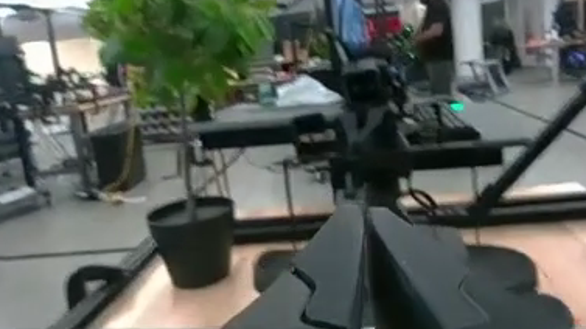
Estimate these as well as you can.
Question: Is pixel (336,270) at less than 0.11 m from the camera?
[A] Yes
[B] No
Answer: A

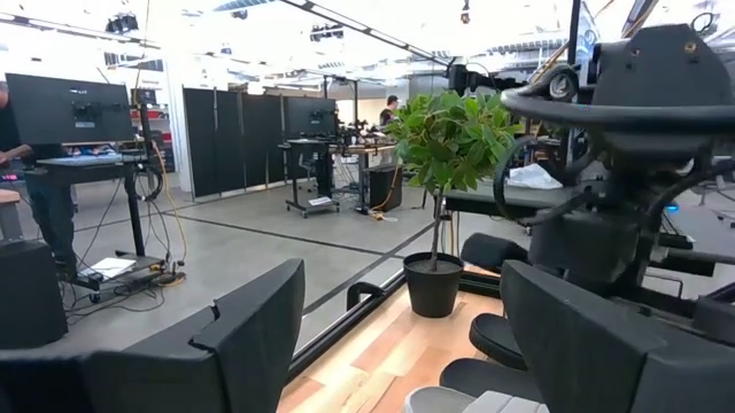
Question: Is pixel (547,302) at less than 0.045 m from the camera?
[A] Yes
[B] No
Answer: B

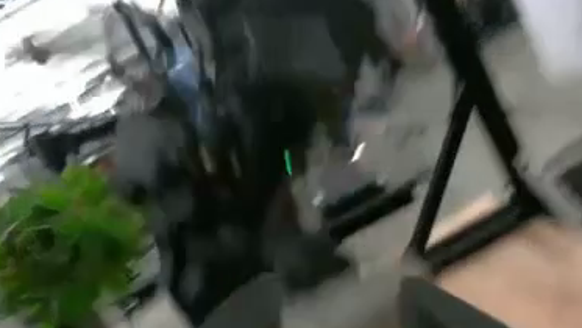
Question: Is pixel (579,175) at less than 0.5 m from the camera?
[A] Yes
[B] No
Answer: B

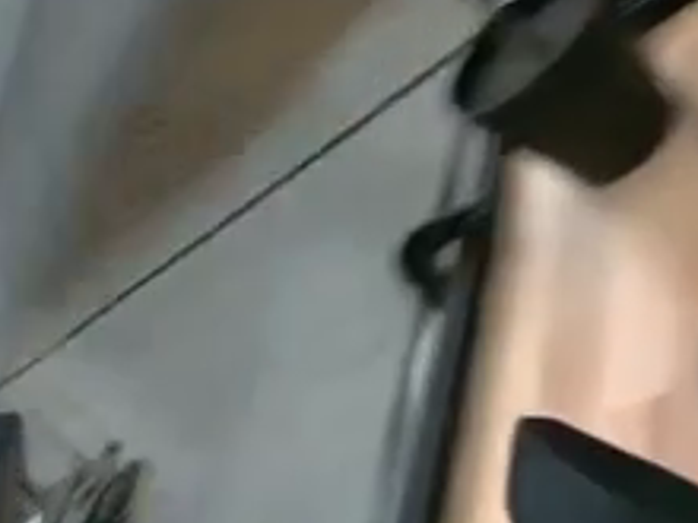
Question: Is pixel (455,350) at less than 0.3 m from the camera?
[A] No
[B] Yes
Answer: A

